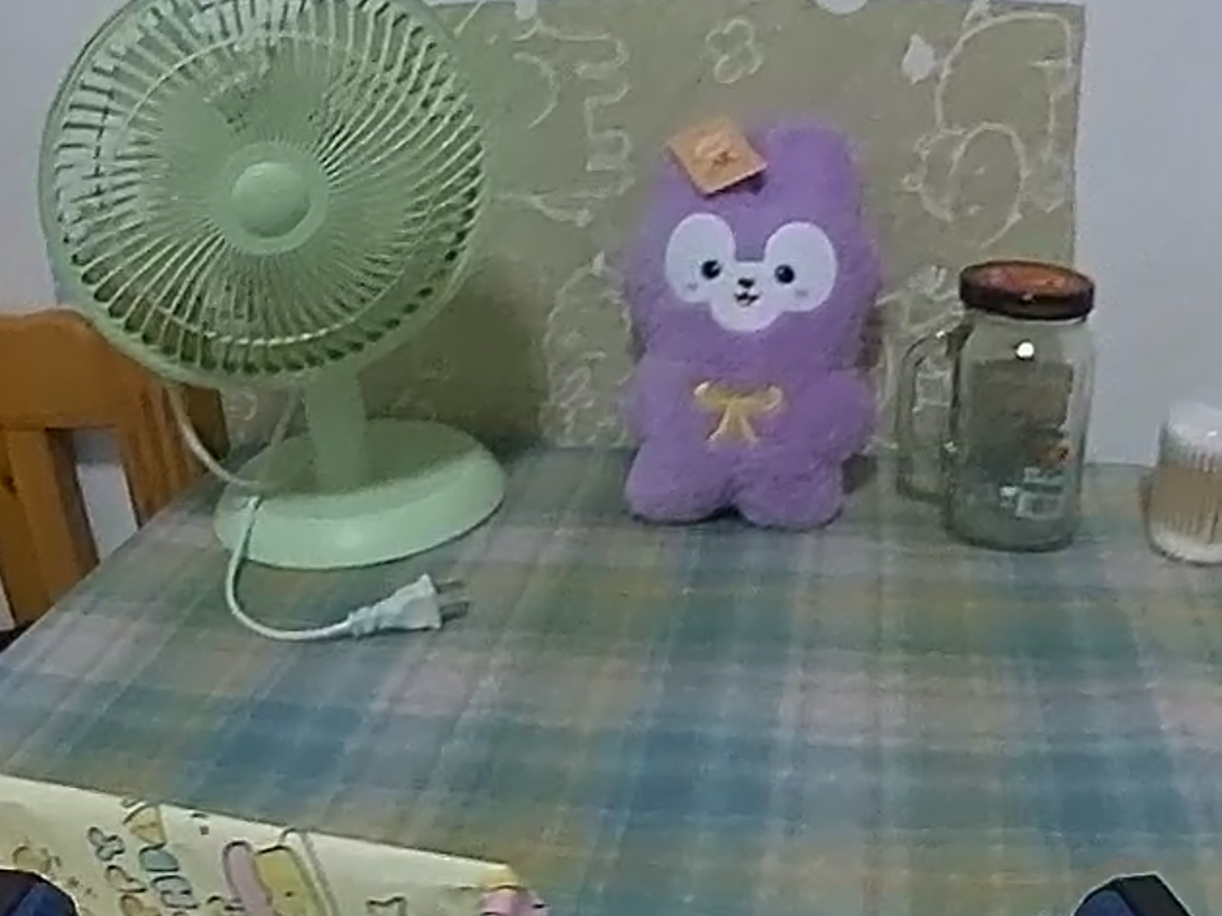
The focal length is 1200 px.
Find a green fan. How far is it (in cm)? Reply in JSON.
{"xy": [264, 142], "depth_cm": 49.6}
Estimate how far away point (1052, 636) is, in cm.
52.4
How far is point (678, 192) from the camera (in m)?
0.63
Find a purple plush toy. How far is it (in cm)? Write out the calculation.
Location: (748, 405)
Opposite edges: (636, 325), (864, 325)
Span in the image = 864 - 636 = 228 px
Actual span ≈ 12.3 cm
Distance from the camera = focal length × actual span / span in the image = 1200 × 12.3 / 228 = 64.7 cm
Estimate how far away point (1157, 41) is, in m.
0.57
